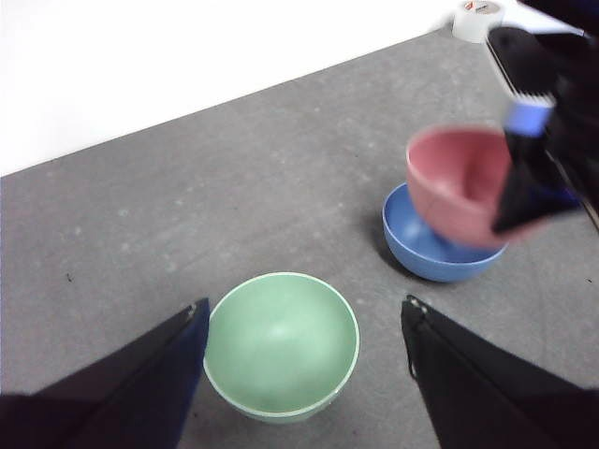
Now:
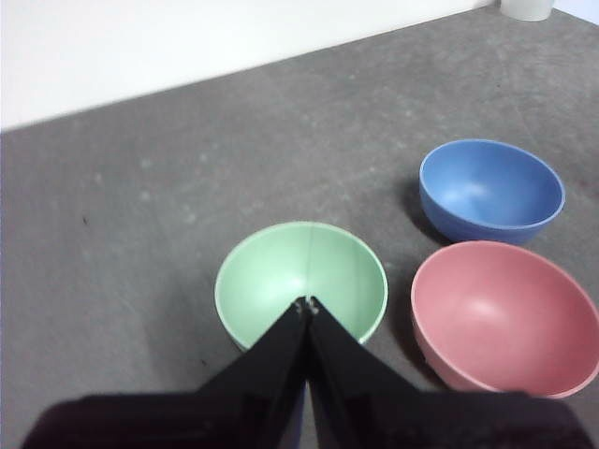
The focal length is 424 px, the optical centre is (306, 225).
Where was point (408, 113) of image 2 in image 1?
[371, 145]
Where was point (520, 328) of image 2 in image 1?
hidden
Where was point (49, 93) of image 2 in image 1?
[21, 146]
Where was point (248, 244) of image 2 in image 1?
[229, 299]
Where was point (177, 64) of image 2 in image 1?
[146, 107]
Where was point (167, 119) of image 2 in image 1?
[140, 163]
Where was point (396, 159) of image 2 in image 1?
[362, 193]
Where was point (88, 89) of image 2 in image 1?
[59, 138]
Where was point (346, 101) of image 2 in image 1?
[312, 135]
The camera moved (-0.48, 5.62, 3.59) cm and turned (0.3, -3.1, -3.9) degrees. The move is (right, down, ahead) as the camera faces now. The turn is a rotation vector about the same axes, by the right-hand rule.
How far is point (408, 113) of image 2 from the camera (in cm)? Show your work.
Match in image 1: (371, 145)
Lens distortion: small
Corrected for the turn = (371, 145) rotated by (-0.3, 3.1, 3.9) degrees = (400, 152)
Shift in y = 152 - 113 = 39 px
Pixels from centre = 152 - 225 = -73 px
Depth = (focal length * move down - pixels from centre * move ahead) / shift = (424 * 5.62 - (-73) * 3.59) / 39 = (2382.88 - (-262.07)) / 39 = 2644.95 / 39 = 67.8 cm
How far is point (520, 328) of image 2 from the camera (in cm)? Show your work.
Match in image 1: hidden, so can't triangulate
Estimated depth ~ 39.8 cm
